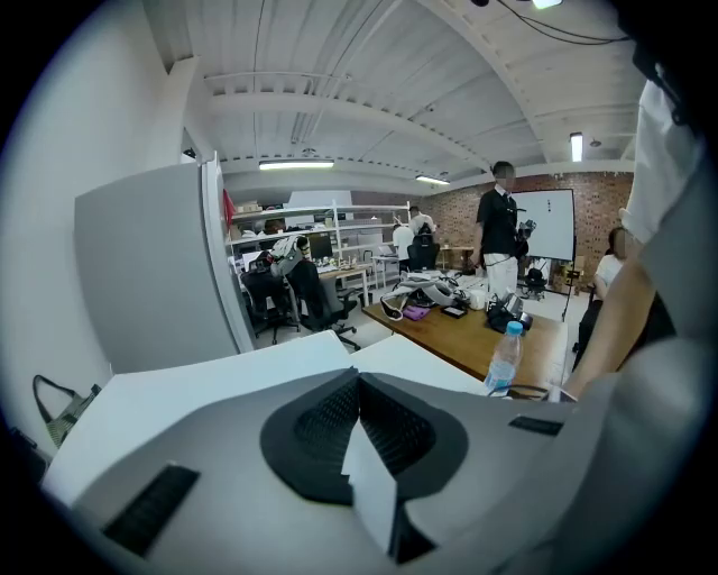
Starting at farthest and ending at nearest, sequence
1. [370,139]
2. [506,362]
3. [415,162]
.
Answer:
[415,162], [370,139], [506,362]

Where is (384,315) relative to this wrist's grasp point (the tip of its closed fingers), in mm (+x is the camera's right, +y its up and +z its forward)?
(167, -172, 1109)

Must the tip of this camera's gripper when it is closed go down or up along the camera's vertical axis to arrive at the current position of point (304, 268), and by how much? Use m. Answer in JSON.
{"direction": "up", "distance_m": 0.226}

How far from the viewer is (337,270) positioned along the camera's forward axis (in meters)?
3.272

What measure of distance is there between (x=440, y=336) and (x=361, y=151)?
474.0cm

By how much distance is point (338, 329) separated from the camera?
2772mm

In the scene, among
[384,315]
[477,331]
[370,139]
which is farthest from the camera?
[370,139]

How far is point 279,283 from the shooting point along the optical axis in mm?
2582

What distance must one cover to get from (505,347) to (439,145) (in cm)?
453.1

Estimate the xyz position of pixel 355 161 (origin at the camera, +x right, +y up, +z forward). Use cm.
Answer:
(-15.6, 361.6, 431.8)

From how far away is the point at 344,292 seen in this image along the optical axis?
2.257 m

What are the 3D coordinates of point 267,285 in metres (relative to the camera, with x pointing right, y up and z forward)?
(-1.419, -0.023, 2.397)

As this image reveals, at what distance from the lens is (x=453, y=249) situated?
644.0 cm

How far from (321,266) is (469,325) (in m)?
3.001

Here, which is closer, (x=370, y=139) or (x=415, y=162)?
(x=370, y=139)

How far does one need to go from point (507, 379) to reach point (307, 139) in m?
4.477

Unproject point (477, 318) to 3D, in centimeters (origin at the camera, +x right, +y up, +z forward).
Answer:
(77.2, -22.6, 97.7)

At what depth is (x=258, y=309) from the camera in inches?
97.20

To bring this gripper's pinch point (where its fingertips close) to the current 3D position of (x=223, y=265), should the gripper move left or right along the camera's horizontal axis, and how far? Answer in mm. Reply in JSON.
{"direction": "left", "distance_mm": 552}

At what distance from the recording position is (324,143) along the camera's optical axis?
3161 millimetres

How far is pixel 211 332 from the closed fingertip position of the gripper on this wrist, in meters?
0.821

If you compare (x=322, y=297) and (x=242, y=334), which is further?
(x=322, y=297)

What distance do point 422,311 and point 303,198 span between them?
17.589 ft

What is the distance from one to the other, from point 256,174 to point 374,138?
3.085 m

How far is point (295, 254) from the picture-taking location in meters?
1.704

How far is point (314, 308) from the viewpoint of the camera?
2017 millimetres

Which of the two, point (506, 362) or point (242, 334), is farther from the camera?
point (242, 334)
